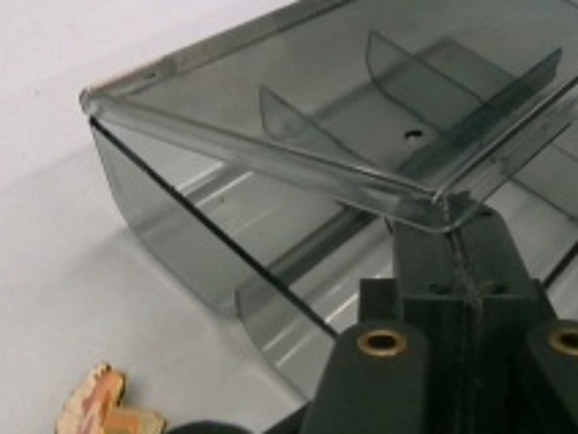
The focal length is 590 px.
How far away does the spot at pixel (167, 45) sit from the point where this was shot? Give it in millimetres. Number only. 273
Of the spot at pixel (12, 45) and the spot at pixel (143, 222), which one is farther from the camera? spot at pixel (12, 45)
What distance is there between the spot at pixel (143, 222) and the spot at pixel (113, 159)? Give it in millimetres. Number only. 23
